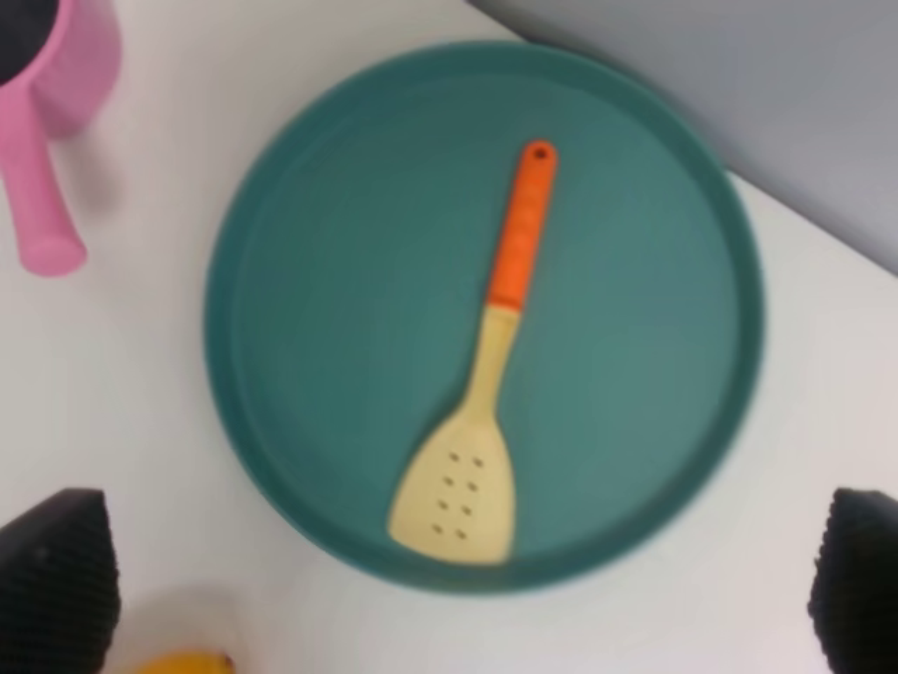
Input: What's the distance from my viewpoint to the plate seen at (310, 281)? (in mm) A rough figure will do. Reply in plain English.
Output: From the lens, the plate seen at (310, 281) is about 356 millimeters away.
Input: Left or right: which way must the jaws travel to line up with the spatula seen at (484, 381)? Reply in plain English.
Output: The lateral correction needed for the spatula seen at (484, 381) is to the right.
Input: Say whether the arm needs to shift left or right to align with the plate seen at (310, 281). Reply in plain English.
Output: To reach the plate seen at (310, 281), the hand has to go left.
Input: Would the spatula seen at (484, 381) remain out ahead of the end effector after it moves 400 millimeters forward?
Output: no
